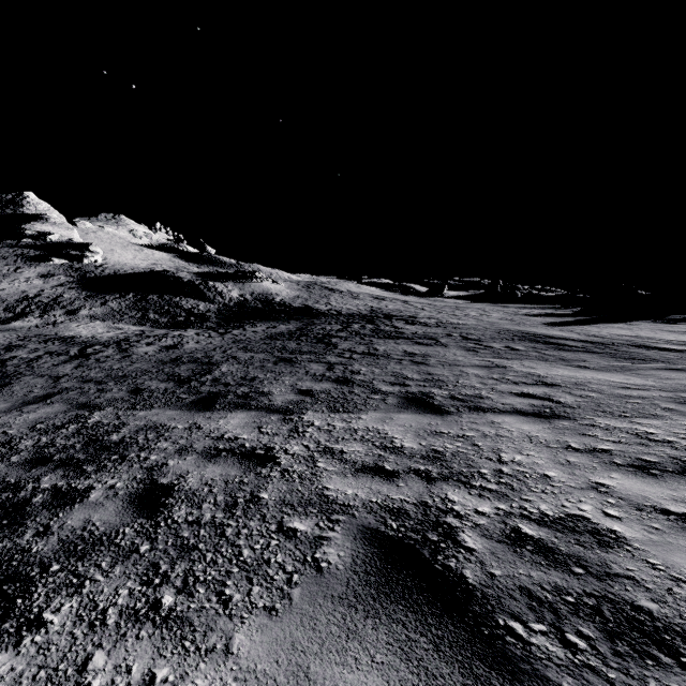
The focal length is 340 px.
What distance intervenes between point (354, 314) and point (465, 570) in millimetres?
26719

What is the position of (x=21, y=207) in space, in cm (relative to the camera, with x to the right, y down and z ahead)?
(-6072, -2565, 6488)

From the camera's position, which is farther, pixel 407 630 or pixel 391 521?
pixel 391 521

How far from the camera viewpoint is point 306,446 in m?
4.07

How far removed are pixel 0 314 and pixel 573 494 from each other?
35776 millimetres

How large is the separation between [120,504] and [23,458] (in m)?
2.63

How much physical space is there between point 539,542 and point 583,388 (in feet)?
17.8

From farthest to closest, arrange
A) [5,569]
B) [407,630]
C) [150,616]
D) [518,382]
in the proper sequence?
1. [518,382]
2. [5,569]
3. [150,616]
4. [407,630]

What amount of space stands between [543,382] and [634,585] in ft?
19.6

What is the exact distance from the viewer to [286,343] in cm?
1470

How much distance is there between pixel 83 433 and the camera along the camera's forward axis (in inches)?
210

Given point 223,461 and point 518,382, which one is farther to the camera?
point 518,382

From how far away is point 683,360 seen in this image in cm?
1052

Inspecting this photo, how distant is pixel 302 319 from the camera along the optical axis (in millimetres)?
26188

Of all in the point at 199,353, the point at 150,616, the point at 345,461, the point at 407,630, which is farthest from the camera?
the point at 199,353

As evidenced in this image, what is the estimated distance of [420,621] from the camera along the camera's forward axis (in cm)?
159

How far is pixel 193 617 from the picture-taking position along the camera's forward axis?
1.71 meters

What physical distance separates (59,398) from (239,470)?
22.3ft

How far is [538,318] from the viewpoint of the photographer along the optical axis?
1099 inches

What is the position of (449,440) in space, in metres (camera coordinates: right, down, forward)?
(1.27, 1.15, 4.08)

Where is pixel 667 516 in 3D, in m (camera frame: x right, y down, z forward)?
(2.17, 1.16, 2.30)

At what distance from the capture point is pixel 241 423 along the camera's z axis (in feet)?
17.2

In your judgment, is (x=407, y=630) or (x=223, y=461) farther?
(x=223, y=461)
